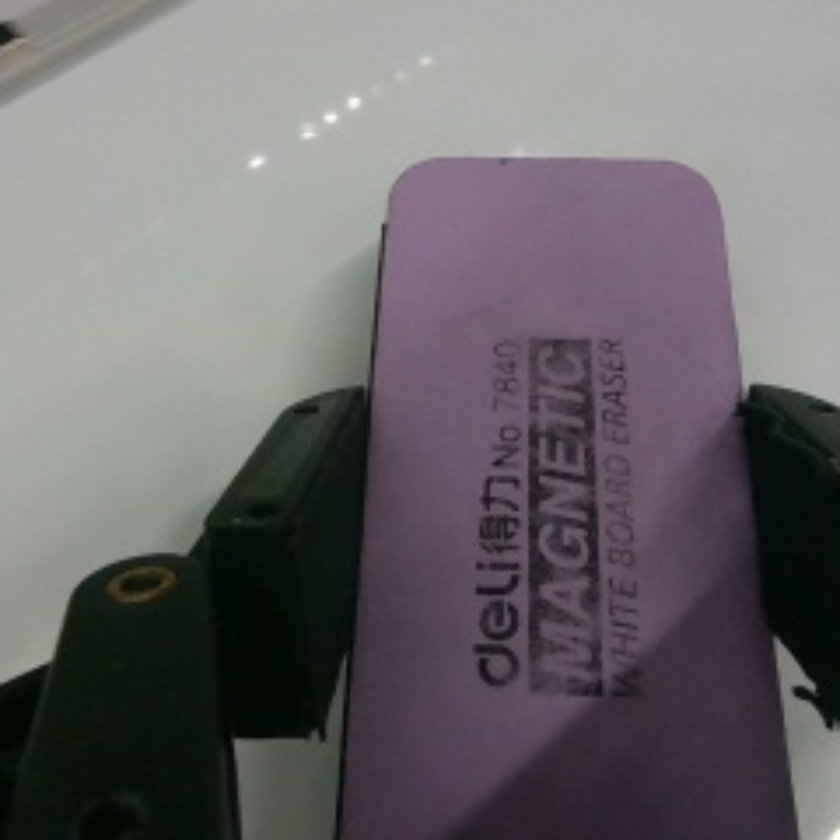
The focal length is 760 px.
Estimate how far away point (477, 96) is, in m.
0.157
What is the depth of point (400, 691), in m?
0.077
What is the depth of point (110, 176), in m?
0.149
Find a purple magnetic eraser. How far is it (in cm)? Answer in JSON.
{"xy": [568, 708], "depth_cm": 7.6}
